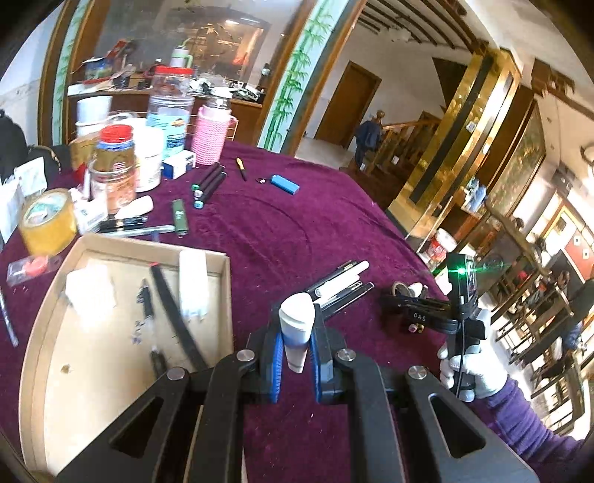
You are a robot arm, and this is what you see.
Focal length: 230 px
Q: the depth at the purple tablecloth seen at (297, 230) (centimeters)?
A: 43.2 centimeters
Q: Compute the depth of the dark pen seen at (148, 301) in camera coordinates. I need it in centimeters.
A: 20.7 centimeters
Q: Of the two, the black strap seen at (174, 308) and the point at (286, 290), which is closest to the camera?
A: the black strap seen at (174, 308)
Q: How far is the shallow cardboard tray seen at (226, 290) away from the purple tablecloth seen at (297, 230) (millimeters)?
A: 234 millimeters
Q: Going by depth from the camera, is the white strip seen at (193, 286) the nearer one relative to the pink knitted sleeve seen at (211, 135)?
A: yes
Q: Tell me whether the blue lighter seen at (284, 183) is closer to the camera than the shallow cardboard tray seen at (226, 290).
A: no
